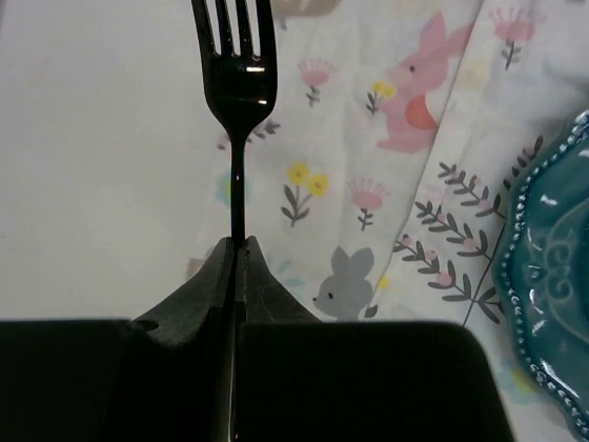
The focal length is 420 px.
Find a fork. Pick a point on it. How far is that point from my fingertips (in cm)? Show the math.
Where the fingertips would meet: pixel (239, 246), depth ≈ 14.9 cm
Fork: pixel (239, 81), depth ≈ 12.9 cm
Ahead = object depth − fingertip depth = 12.9 − 14.9 = -2.0 cm
Right of the fingertips ≈ 0.1 cm
Down from the fingertips ≈ -5.4 cm
Straight-line distance = √(ahead² + right² + down²) = √((-2.0)² + 0.1² + (-5.4)²) = 5.8 cm
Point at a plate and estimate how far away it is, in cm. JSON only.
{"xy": [541, 265], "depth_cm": 19.3}
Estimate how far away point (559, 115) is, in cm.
19.9
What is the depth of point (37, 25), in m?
0.363
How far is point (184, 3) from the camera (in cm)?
29.4
